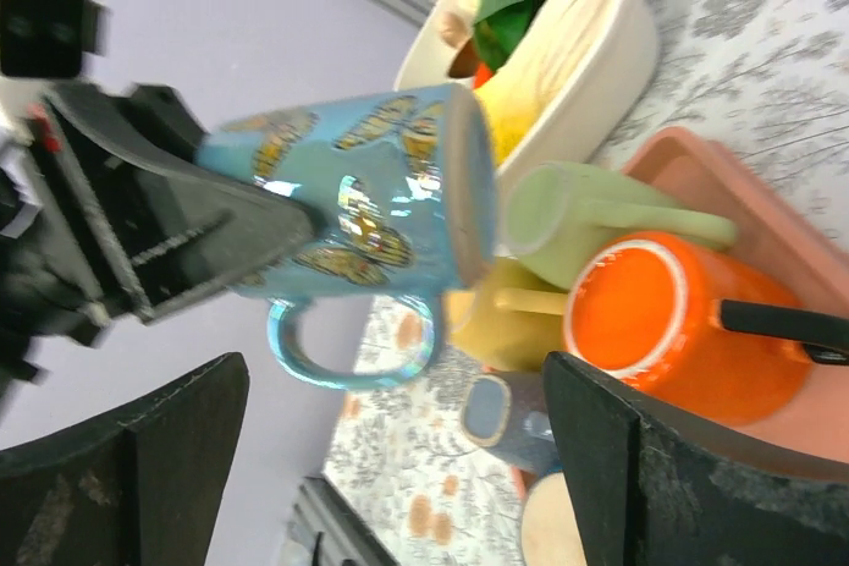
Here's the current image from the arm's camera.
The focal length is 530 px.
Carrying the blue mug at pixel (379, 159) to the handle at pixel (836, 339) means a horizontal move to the right in the frame.
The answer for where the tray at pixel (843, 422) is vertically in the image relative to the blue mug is down.
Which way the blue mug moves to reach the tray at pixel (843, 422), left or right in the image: right.
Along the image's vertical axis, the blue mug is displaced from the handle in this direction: up.
